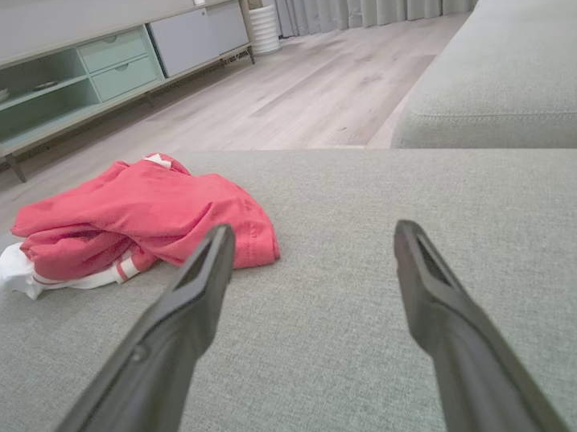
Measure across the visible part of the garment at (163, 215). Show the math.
Real size ≈ 20.9 cm
Endpoints: (17, 237), (256, 202)
Apparent size = √((256 − 17)² + (237 − 202)²) = 242 px
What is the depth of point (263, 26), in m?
3.297
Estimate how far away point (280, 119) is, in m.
1.784
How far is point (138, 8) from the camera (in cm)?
257.4
